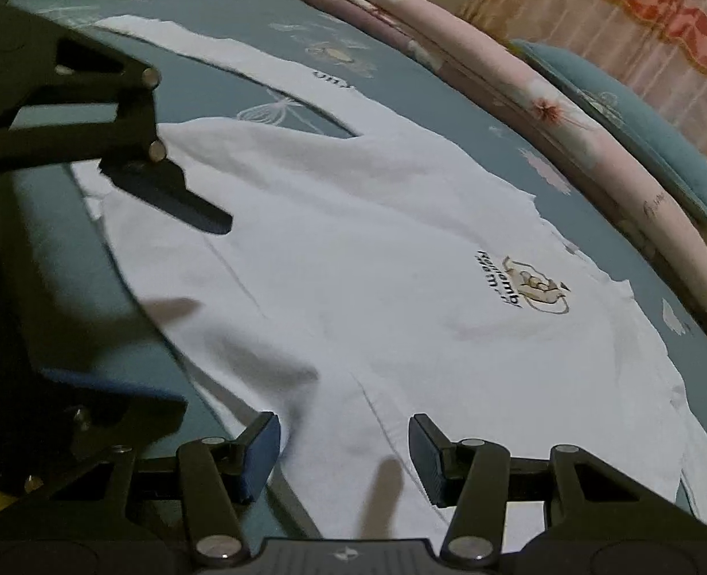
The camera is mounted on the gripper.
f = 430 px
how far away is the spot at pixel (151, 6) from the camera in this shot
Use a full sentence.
The distance from the camera to the spot at pixel (151, 6) is 21.6 inches.
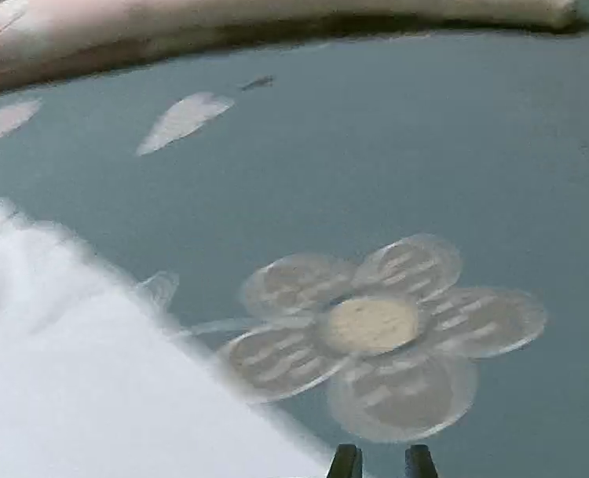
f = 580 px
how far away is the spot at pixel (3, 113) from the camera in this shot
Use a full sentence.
The distance from the camera to the spot at pixel (3, 113) is 31.3 inches.
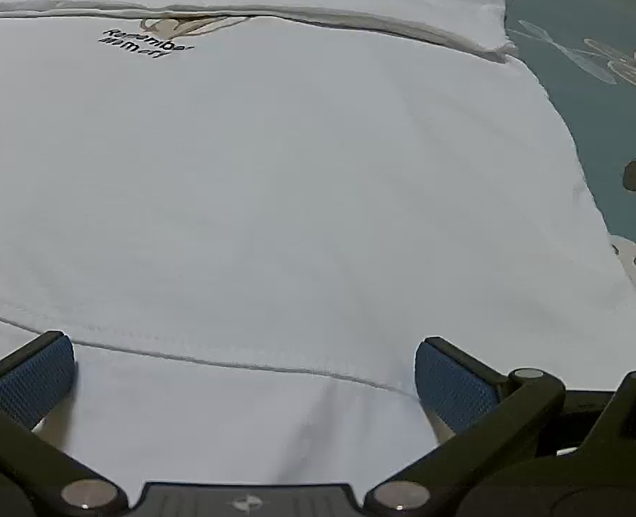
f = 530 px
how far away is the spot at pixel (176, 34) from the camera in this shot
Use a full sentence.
The distance from the camera to the spot at pixel (176, 34) is 12.0 inches.
